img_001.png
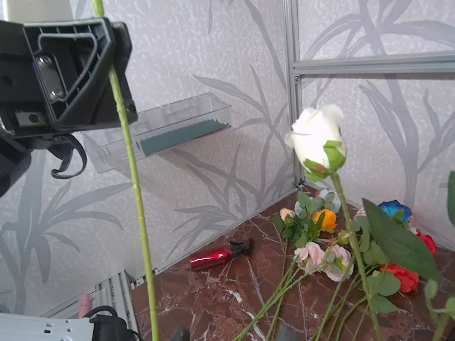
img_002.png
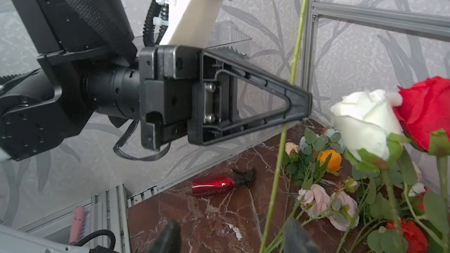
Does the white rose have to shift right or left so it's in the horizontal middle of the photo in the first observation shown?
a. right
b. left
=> b.
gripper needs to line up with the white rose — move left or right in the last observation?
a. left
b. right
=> b.
